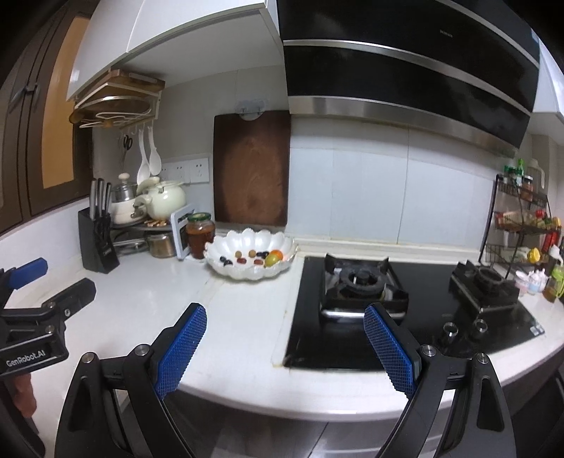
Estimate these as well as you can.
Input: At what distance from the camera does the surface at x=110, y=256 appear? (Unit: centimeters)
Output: 58.4 centimeters
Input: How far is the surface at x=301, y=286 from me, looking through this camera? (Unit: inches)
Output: 21.9 inches
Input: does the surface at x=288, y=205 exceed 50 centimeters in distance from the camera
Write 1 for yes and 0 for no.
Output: 1
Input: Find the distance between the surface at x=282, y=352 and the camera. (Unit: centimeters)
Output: 36.2 centimeters
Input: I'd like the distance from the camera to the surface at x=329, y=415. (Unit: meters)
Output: 0.243 meters
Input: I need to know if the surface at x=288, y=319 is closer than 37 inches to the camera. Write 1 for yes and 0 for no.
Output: 1
